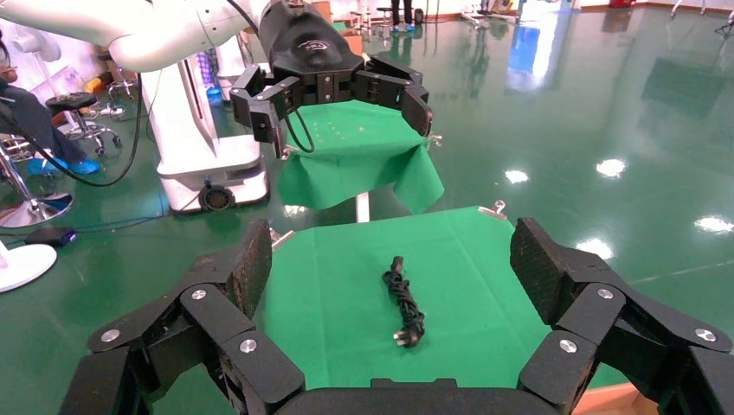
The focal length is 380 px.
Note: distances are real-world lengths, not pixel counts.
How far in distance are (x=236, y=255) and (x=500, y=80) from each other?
2.00 meters

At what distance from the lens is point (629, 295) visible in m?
0.10

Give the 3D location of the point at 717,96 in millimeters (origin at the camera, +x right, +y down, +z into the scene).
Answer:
(1464, -485, 1573)

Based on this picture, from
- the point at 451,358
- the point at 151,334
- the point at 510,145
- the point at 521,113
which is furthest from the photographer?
the point at 521,113

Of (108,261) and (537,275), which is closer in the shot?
(537,275)

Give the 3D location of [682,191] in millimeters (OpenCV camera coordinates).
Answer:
(833, -54, 995)

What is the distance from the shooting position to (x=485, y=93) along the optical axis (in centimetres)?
172.6

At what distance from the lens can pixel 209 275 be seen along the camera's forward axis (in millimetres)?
107

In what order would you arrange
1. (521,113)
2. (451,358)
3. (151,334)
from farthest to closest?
(521,113), (451,358), (151,334)

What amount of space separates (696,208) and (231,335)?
119.5 cm

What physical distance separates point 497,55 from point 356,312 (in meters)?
2.16

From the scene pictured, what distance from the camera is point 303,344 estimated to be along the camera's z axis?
63.8 centimetres

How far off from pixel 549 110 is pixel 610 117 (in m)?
0.22

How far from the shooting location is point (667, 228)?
2.856 ft

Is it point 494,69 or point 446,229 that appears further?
point 494,69

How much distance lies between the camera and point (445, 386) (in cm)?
6.9

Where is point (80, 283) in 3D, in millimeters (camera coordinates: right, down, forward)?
(-618, 153, 801)

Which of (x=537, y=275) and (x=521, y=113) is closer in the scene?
(x=537, y=275)

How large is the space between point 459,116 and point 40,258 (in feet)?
4.50

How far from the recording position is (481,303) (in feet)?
2.30

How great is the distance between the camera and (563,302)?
0.11m

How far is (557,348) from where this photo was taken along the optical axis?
7.8 cm

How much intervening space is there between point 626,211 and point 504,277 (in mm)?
433
